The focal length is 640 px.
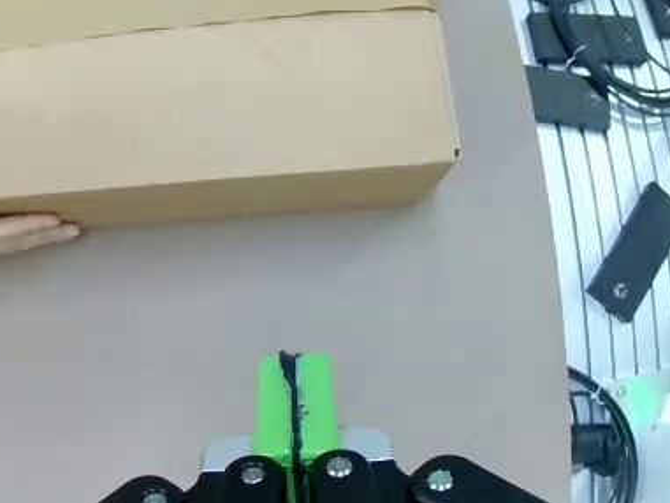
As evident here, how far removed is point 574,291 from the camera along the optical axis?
2.082 ft

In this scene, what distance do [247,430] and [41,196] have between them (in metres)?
0.218

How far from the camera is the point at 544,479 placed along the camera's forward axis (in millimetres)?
455

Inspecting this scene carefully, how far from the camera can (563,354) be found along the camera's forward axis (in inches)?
18.66

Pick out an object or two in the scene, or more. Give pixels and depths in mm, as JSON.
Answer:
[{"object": "cardboard box", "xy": [187, 41], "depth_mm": 389}]

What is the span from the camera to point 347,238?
475mm

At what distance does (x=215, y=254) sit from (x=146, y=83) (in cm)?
14.1

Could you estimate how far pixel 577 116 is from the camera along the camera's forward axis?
2.151ft

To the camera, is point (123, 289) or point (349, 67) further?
point (123, 289)

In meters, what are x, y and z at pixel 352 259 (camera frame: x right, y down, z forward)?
(0.013, 0.006, 0.473)

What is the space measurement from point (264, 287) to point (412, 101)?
17.2 cm

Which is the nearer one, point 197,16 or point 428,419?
point 197,16

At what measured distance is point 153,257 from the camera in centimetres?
46.1

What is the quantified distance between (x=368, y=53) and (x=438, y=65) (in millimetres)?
47

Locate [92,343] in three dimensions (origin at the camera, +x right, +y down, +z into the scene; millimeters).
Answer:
(-178, 71, 445)

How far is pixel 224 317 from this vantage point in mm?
458

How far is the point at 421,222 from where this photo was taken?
1.582 feet

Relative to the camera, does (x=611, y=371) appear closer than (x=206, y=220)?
No
